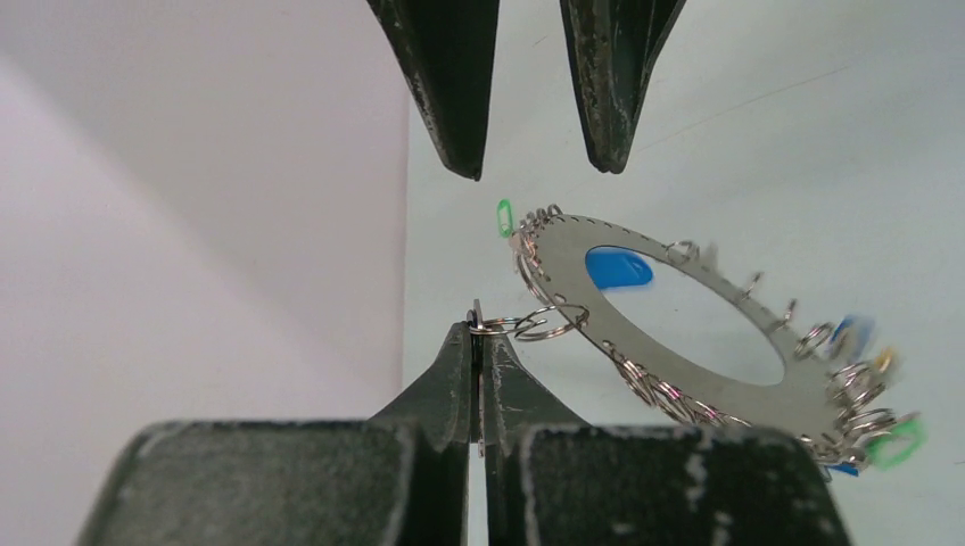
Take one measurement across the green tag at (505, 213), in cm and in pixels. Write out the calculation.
Real size: about 4.7 cm
Endpoints: (505, 199), (505, 237)
Size in the image = 237 - 199 = 38 px
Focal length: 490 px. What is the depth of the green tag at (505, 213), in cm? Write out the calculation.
Distance = focal length * real size / size in the image = 490 * 4.7 / 38 = 60.6 cm
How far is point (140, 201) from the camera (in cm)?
57.5
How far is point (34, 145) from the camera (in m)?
0.523
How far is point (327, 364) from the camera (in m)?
0.689
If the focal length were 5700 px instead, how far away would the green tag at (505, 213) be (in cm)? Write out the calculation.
Distance = focal length * real size / size in the image = 5700 * 4.7 / 38 = 705.0 cm
